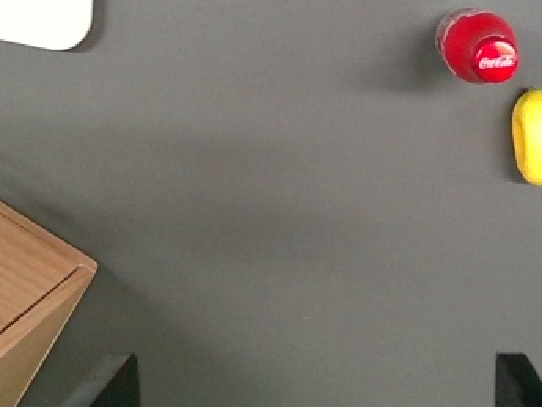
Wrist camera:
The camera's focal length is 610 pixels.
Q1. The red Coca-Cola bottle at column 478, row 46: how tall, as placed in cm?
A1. It stands 18.0cm high.

